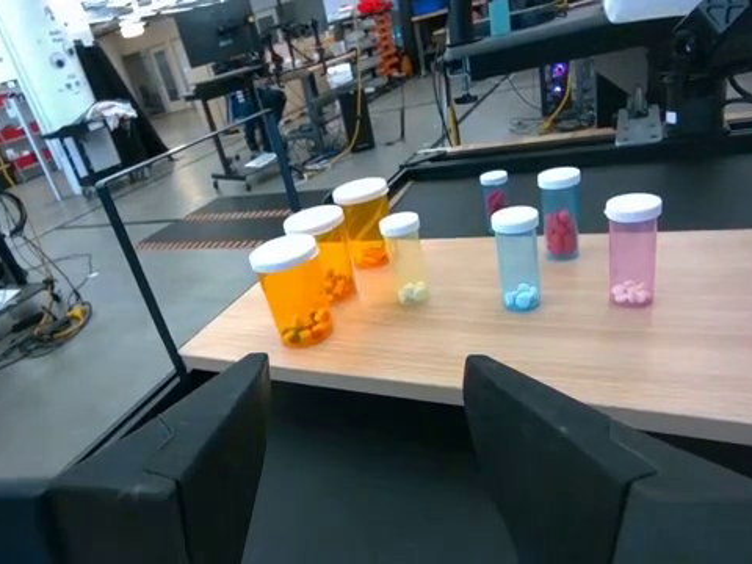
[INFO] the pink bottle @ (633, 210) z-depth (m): 0.267
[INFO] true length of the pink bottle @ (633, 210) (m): 0.065
